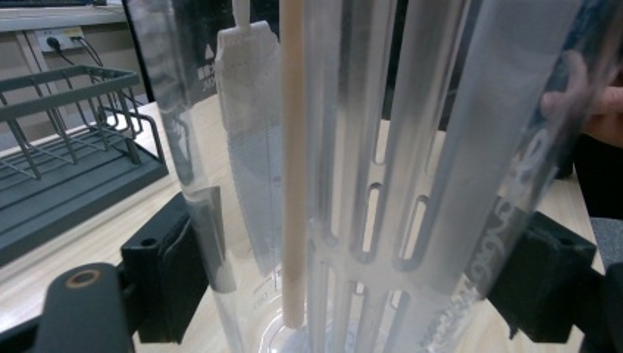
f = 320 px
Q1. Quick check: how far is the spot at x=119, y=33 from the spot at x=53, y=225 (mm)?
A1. 1629 mm

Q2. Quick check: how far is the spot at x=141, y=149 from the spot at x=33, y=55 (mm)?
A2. 1404 mm

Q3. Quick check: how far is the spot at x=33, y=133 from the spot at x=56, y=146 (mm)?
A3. 1552 mm

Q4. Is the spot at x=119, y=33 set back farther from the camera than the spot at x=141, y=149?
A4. yes

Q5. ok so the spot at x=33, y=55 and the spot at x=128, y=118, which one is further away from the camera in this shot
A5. the spot at x=33, y=55

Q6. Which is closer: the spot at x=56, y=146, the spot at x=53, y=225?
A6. the spot at x=53, y=225

